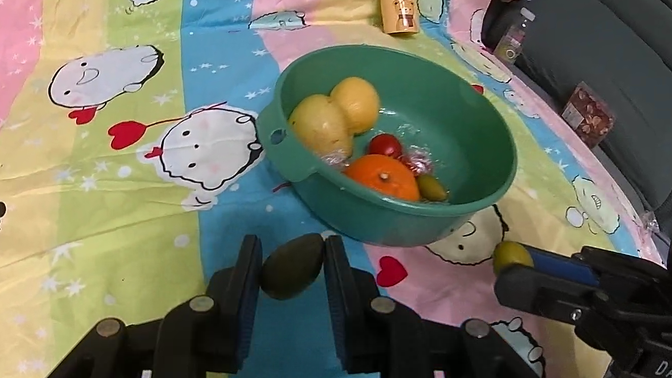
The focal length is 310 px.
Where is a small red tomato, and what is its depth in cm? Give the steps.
Location: (384, 145)
Edge pixels: (370, 142), (402, 148)
Apparent span = √((402 − 370)² + (148 − 142)²) = 33 px
Physical span ≈ 3.0 cm
Distance = focal length × physical span / apparent span = 310 × 3.0 / 33 = 28.2 cm
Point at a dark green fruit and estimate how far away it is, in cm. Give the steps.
Location: (293, 265)
Edge pixels: (266, 293), (322, 238)
Apparent span = √((322 − 266)² + (293 − 238)²) = 78 px
Physical span ≈ 3.0 cm
Distance = focal length × physical span / apparent span = 310 × 3.0 / 78 = 11.9 cm
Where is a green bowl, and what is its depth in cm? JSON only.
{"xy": [429, 105], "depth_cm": 30.4}
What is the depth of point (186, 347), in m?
0.06
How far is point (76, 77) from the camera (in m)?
0.33
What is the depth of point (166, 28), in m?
0.44
